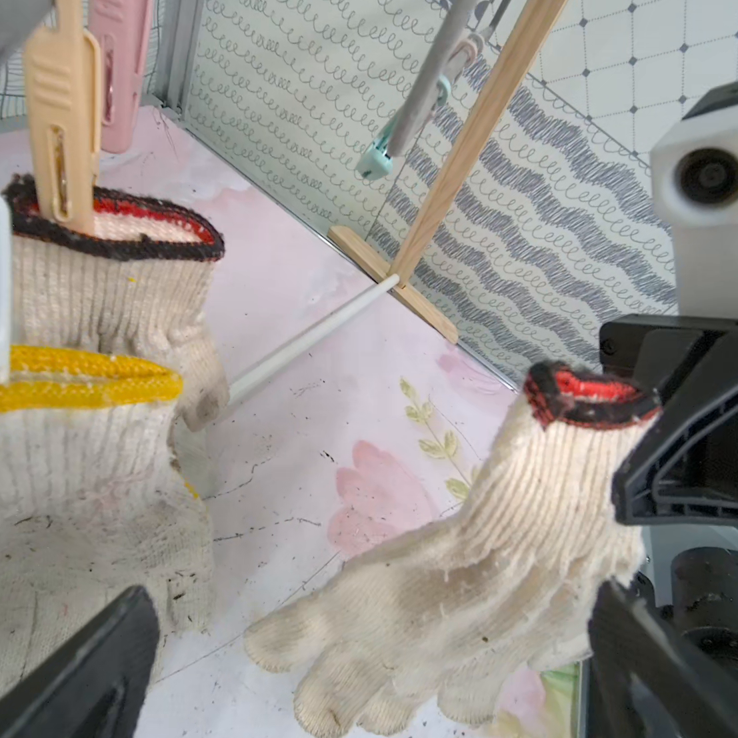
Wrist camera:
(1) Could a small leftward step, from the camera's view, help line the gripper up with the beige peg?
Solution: Yes
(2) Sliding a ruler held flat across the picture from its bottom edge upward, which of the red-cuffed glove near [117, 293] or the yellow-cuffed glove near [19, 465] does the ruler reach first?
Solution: The yellow-cuffed glove
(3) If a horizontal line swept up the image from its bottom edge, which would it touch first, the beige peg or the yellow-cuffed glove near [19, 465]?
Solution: The yellow-cuffed glove
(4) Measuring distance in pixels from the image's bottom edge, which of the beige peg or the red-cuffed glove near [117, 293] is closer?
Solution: The red-cuffed glove
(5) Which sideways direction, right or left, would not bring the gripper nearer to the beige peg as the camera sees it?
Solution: Right
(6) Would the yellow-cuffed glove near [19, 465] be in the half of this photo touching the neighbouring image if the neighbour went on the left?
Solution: Yes
